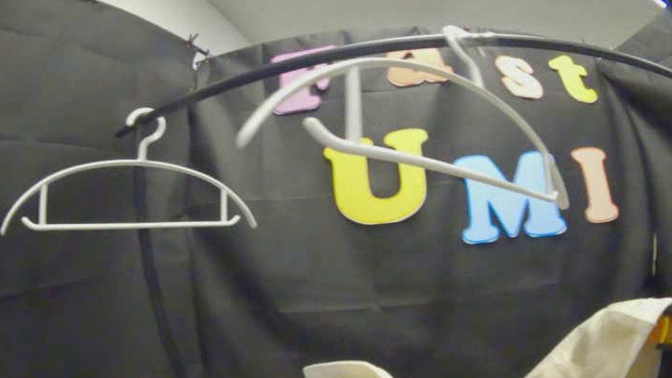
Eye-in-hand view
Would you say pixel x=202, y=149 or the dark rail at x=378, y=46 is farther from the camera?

pixel x=202, y=149

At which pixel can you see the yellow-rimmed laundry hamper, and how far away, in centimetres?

No yellow-rimmed laundry hamper visible.

